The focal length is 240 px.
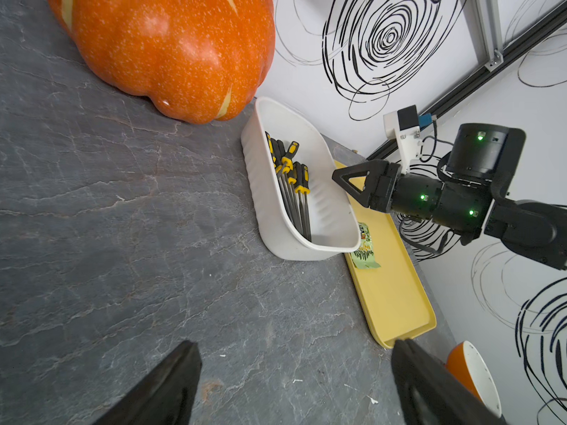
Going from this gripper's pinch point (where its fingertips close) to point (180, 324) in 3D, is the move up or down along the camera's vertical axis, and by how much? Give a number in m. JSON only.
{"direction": "down", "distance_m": 0.040}

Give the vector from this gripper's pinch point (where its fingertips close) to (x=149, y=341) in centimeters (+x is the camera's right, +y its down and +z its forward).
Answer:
(-11.0, 4.4, 9.7)

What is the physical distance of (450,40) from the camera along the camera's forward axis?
554 mm

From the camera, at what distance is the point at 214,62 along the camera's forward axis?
24.4cm

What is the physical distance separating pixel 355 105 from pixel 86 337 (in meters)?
0.67

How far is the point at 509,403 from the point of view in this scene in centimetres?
52.7

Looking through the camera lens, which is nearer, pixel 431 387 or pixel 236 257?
pixel 431 387

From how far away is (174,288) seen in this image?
0.22 meters

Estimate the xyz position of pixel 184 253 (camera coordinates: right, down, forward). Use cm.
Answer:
(-9.8, 3.8, 24.3)

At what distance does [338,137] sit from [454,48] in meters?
0.34

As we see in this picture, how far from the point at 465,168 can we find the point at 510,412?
0.63 m

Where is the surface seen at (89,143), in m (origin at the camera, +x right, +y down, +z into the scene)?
(-0.183, -0.062, 0.237)

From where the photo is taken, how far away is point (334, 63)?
1.723 ft

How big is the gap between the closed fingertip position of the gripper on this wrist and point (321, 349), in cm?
23.1

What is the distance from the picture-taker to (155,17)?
0.693 feet

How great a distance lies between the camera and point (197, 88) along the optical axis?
0.824 feet

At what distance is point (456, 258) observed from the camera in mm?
640

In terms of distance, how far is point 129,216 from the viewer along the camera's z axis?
0.747ft

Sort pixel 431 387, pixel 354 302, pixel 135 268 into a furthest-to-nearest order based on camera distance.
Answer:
pixel 354 302 → pixel 135 268 → pixel 431 387

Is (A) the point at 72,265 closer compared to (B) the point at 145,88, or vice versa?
(A) the point at 72,265

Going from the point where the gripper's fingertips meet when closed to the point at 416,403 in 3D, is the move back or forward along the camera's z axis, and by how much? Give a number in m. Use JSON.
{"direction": "back", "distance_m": 0.018}

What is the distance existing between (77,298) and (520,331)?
820 millimetres

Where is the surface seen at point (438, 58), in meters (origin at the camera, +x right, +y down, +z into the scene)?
(0.396, -0.368, 0.588)

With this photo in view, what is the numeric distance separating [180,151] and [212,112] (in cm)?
6.1

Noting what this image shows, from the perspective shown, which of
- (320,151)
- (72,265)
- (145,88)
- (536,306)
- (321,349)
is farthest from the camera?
(536,306)

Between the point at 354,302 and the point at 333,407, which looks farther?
the point at 354,302

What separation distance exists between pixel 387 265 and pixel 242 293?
0.37m
